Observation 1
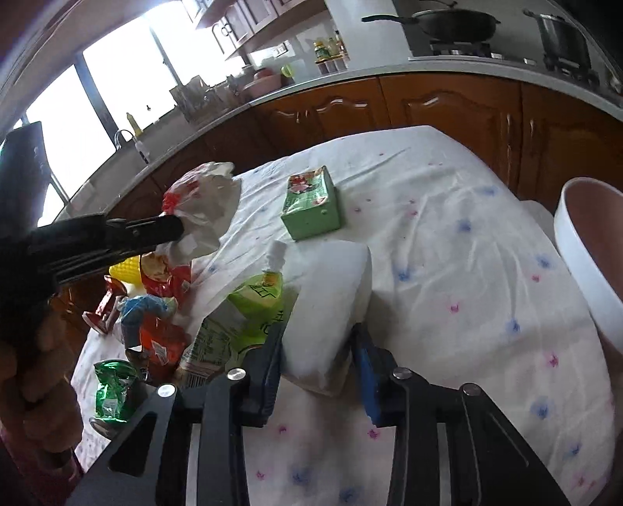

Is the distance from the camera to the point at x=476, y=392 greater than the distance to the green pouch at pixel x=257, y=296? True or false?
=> False
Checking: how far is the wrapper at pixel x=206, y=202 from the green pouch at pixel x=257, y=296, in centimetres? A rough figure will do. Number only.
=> 7
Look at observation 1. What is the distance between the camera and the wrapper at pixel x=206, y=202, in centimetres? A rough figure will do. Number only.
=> 15
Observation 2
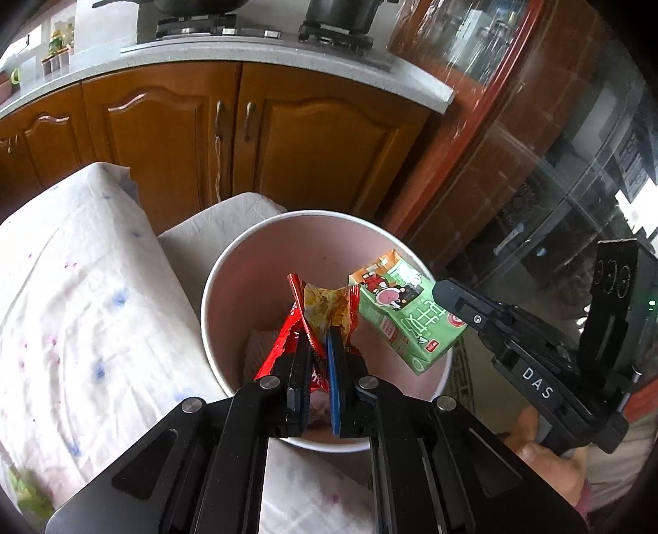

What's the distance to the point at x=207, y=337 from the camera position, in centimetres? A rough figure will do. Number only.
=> 14
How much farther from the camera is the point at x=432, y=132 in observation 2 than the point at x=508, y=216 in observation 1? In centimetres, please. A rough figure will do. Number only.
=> 41
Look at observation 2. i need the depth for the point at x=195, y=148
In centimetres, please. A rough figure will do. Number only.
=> 54
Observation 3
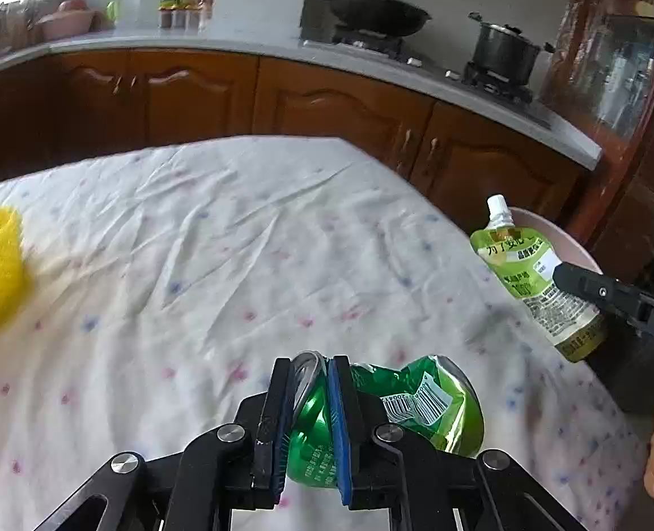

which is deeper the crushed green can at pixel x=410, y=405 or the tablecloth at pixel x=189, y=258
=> tablecloth
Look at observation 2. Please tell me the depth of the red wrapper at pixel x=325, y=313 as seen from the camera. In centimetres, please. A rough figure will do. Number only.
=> 12
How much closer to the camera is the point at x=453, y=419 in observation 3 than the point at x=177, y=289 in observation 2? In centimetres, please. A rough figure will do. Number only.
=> 9
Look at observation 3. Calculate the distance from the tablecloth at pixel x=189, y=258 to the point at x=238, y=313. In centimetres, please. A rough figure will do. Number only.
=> 7
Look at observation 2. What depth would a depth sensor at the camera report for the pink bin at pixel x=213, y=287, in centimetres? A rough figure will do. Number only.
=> 17
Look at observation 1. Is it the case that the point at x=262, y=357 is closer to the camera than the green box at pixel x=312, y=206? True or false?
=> True
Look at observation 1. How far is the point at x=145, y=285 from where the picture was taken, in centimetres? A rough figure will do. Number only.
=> 20
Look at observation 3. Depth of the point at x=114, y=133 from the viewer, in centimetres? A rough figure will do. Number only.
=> 99
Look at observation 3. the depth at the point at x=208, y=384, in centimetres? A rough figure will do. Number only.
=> 20
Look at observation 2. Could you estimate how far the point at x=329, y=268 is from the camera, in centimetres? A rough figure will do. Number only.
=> 29
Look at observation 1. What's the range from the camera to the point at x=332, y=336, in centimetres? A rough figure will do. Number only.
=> 11
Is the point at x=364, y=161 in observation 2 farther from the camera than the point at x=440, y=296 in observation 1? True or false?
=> True
